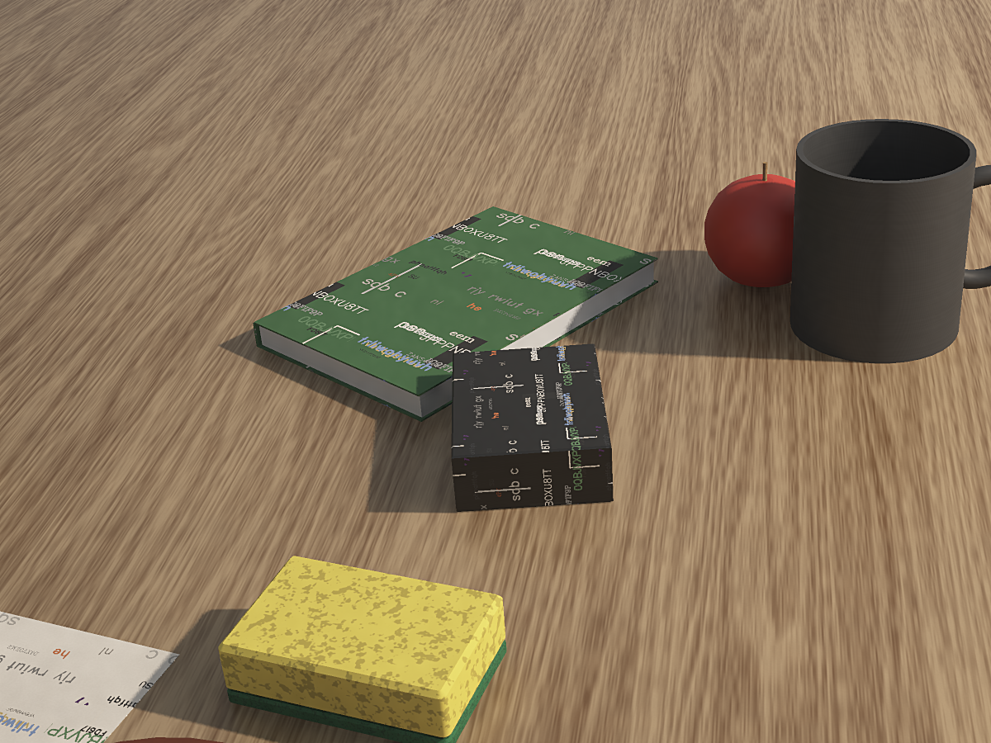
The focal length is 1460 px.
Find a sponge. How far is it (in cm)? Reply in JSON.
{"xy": [366, 651], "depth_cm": 52.1}
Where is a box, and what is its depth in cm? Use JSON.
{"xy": [529, 428], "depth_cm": 64.1}
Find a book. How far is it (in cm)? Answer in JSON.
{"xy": [453, 306], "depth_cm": 77.9}
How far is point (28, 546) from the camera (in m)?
0.639
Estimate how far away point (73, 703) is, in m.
0.549
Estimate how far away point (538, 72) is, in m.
1.158
